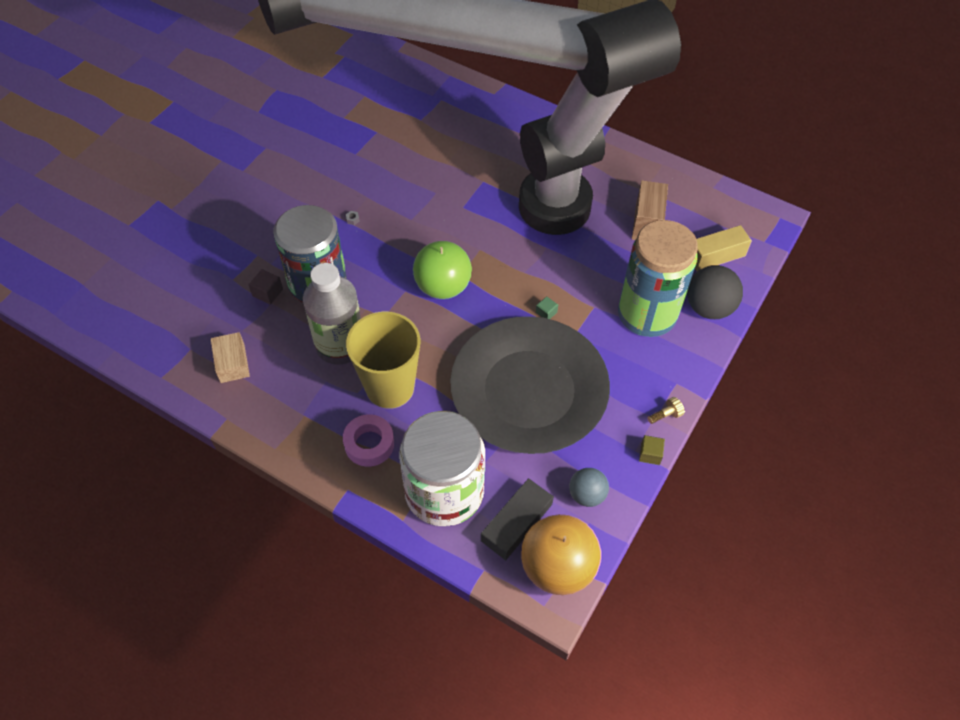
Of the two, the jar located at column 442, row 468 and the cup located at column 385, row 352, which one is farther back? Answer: The cup is farther.
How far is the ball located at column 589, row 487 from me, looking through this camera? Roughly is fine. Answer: It's about 0.99 m away.
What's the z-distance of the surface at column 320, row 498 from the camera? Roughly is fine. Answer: 1.02 m or so.
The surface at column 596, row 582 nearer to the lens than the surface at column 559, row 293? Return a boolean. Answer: true
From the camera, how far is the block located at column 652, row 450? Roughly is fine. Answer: The camera is 1.03 m from the block located at column 652, row 450.
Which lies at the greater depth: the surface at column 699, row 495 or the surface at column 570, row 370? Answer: I'd go with the surface at column 699, row 495.
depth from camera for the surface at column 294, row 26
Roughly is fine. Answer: Somewhere near 1.05 m.
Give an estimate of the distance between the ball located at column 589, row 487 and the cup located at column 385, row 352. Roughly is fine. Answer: It's about 0.29 m.
